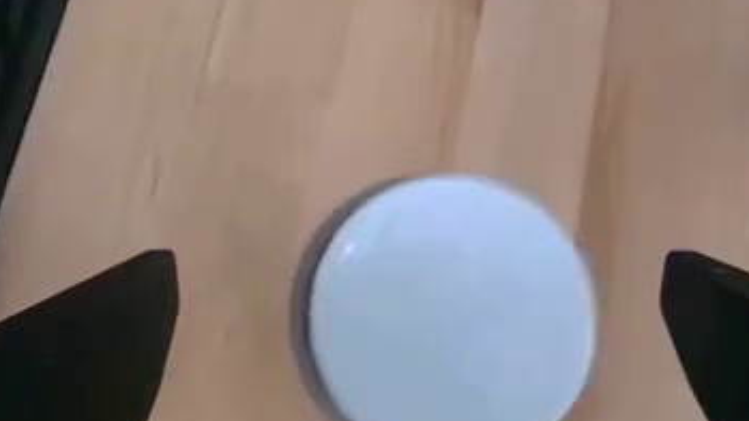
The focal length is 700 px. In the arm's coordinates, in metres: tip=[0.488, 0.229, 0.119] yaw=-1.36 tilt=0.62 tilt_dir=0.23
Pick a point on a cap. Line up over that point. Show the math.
Cap: at (447, 318)
Spot straight below the gripper: (426, 280)
Offset right in the image: about 0.004 m
Offset up in the image: about -0.006 m
Image right, in the arm's axes = (cos(yaw), sin(yaw)) = (cos(-1.36), sin(-1.36)) = (0.209, -0.978)
Image up, in the arm's axes = (-sin(yaw), cos(yaw)) = (0.978, 0.209)
Move = offset right * image right + offset up * image up = 0.004 * (0.209, -0.978) + (-0.006) * (0.978, 0.209) = (-0.005, -0.005) m
Target = tip + move = (0.488, 0.229) + (-0.005, -0.005) = (0.483, 0.224) m
Length of the move = sqrt((-0.005)^2 + (-0.005)^2) = 0.007 m
Lined up already (within 0.02 m)? 0.007 < 0.02, so yes
